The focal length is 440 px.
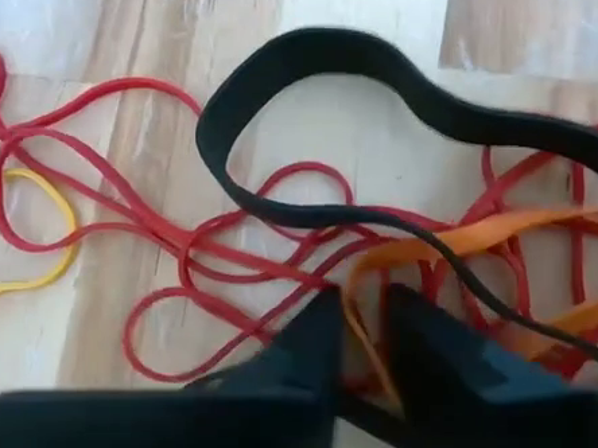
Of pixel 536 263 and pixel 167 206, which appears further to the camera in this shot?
pixel 167 206

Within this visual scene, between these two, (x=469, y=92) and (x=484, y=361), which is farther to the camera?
(x=469, y=92)

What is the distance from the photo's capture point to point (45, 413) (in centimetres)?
3.5

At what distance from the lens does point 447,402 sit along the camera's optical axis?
64mm

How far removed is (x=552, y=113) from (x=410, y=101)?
0.036m

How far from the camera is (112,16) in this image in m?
0.136

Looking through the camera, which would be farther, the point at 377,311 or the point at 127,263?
the point at 127,263

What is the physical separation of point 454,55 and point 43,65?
122 mm

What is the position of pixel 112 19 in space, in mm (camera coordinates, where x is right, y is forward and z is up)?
(-56, 136, 62)

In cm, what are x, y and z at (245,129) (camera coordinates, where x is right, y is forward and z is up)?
(-1.4, 12.1, 2.6)

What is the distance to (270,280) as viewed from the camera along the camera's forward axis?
0.374 feet

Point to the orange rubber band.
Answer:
(396, 253)

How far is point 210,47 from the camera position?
12.8 cm

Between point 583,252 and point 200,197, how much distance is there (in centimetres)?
9.7

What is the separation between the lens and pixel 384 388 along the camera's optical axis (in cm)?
9.5

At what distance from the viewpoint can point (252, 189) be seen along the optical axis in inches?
4.66

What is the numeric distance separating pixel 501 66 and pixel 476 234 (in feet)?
0.159

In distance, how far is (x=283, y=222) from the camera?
0.110 meters
